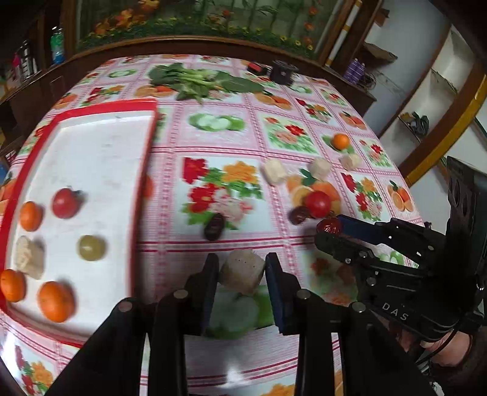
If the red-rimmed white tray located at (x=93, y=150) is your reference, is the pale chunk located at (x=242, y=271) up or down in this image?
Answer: down
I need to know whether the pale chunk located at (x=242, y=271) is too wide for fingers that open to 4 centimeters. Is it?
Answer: no
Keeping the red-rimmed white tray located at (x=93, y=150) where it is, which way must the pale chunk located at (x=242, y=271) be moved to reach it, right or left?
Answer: left
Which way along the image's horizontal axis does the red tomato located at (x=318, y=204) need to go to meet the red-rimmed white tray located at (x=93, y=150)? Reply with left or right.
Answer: left
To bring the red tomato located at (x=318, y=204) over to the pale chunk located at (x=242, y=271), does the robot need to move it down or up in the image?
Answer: down
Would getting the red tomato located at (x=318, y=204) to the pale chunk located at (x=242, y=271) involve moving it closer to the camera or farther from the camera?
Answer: closer
